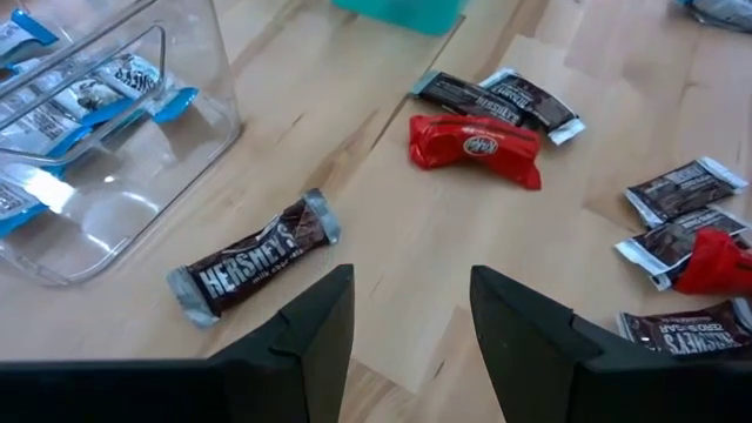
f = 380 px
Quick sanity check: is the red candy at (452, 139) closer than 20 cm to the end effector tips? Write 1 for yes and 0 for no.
1
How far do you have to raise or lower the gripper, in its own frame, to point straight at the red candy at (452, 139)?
2.0 cm up
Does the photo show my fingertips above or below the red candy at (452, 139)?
below
